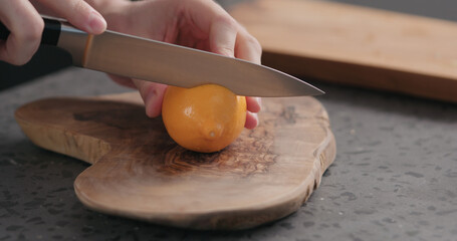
1. Compared to 5.9 inches, is the citrus fruit at pixel (203,116) wider? Yes or no?
no
2. What is the true length of the stainless steel blade at pixel (186,67), not its size in pixels, in inches? Roughly is fine. Digits only.
8
3. Does the knife bolster fit in 0.4 inches of space side to side? Yes or no?
no
